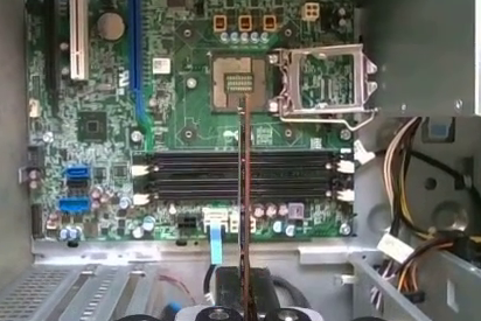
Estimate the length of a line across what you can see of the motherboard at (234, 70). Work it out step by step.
Physical span ~ 24.3 cm
Edge pixels: (28, 68), (361, 72)
Apparent span = sqrt((361 - 28)**2 + (72 - 68)**2) = 333 px
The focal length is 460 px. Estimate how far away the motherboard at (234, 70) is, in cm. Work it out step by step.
Distance = focal length * physical span / apparent span = 460 * 24.3 / 333 = 33.6 cm
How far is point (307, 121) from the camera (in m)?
0.35
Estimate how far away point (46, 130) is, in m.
0.35
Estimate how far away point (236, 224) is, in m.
0.34
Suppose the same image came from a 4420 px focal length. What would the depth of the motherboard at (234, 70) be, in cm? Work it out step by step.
Distance = focal length * physical span / apparent span = 4420 * 24.3 / 333 = 322.5 cm
